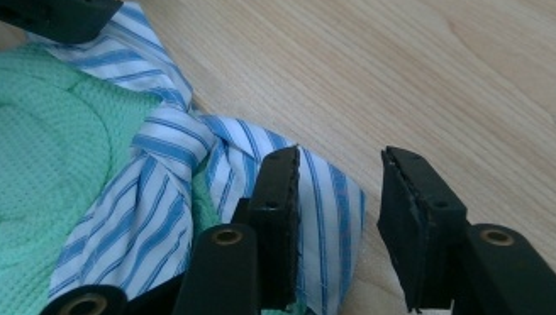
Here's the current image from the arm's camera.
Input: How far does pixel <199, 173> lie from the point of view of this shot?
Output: around 12.2 centimeters
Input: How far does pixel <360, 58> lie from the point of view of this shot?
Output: around 14.6 centimeters
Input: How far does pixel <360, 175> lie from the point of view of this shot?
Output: around 13.0 centimeters
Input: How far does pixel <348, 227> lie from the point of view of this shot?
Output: around 9.2 centimeters
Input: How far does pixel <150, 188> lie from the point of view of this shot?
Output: around 11.5 centimeters
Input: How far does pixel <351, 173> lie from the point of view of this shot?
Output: around 13.1 centimeters
